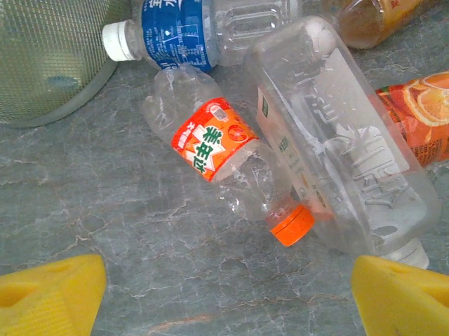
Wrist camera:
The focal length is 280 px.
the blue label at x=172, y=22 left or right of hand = Left.
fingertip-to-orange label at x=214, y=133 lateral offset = Left: 0.009 meters.
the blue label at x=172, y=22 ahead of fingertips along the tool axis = 0.157 meters.
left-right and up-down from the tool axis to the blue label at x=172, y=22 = Left: 0.041 meters / up: 0.080 meters.
